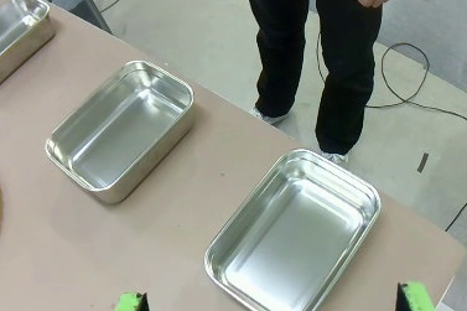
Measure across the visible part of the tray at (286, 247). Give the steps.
True size ~ 13.1 cm
Edge pixels: (245, 201), (343, 271)
Apparent size = sqrt((343 - 245)**2 + (271 - 201)**2) = 120 px
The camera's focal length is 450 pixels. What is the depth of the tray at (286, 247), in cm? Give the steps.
Depth = focal length * true size / apparent size = 450 * 13.1 / 120 = 49.1 cm
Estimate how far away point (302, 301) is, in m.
0.483
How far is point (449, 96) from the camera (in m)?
1.721
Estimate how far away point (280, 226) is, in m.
0.527
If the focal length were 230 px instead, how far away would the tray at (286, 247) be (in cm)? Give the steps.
Depth = focal length * true size / apparent size = 230 * 13.1 / 120 = 25.1 cm
